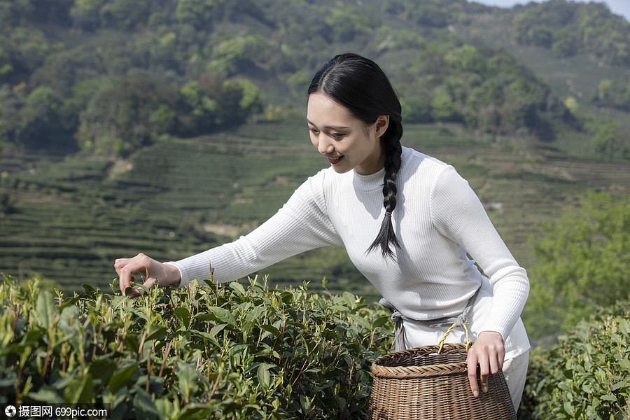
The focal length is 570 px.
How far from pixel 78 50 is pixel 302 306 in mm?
79353

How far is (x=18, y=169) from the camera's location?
4853cm

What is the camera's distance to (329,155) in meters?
1.25

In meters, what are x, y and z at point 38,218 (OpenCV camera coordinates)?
(-15.80, 0.46, 32.81)

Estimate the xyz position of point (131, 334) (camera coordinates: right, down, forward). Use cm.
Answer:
(-25, 17, 79)

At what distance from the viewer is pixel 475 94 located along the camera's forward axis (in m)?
68.4

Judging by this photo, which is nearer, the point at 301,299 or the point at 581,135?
the point at 301,299

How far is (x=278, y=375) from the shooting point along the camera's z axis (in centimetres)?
101

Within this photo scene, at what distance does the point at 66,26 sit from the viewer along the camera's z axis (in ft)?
260

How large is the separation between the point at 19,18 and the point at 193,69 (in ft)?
73.1

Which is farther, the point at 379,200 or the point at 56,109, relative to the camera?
the point at 56,109

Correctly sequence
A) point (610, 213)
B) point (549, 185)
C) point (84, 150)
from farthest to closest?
point (84, 150) → point (549, 185) → point (610, 213)

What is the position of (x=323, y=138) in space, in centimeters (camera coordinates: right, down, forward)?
(2, -15, 125)

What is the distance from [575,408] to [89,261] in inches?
1195

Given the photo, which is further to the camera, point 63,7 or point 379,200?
point 63,7

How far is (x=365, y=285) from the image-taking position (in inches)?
1350

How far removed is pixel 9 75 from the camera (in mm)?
63031

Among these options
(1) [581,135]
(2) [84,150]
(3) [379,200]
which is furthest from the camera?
(1) [581,135]

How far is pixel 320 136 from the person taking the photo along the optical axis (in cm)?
125

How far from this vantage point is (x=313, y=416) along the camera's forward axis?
1.10 meters

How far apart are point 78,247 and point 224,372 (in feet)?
104

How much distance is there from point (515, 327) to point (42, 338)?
1.03m

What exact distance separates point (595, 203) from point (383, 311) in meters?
19.2
